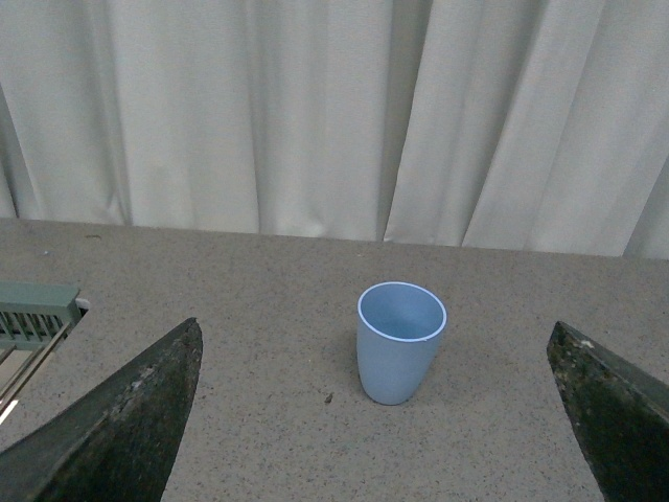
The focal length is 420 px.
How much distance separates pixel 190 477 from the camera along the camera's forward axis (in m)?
0.343

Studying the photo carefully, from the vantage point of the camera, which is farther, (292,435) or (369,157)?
(369,157)

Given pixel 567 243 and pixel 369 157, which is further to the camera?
pixel 567 243

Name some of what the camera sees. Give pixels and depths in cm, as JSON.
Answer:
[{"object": "blue cup", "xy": [399, 341], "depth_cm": 34.3}]

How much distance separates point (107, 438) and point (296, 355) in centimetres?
40.6

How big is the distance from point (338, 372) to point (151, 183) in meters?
0.422

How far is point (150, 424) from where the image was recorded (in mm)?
77

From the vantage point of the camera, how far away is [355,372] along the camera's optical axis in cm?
44.7

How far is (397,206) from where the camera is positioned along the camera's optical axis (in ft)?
2.127

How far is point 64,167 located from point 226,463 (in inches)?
20.96

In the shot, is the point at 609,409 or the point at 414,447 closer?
the point at 609,409

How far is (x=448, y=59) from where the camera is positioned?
528mm

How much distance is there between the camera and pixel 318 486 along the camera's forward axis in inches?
13.53

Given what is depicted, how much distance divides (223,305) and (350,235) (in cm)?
24.9

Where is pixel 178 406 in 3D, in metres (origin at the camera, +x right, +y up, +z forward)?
(-0.033, -0.031, 0.087)

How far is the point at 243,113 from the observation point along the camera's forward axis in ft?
1.900

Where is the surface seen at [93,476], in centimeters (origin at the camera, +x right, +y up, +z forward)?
(-3.6, -3.3, 6.3)

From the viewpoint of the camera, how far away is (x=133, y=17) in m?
0.518
